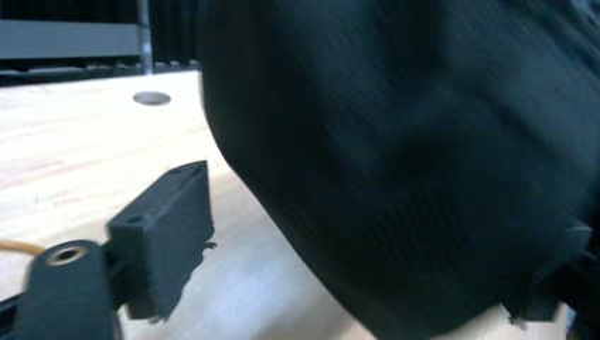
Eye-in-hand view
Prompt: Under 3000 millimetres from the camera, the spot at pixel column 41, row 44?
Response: Yes

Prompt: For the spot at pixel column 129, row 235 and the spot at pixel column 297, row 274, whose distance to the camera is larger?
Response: The spot at pixel column 297, row 274

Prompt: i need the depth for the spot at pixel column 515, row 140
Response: 68 millimetres

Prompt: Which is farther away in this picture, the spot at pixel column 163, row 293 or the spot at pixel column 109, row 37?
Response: The spot at pixel column 109, row 37

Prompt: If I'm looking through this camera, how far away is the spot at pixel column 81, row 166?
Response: 289 millimetres

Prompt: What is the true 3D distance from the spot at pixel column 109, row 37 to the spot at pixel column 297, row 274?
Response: 1700 millimetres

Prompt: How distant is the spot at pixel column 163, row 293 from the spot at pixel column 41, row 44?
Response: 1742 millimetres

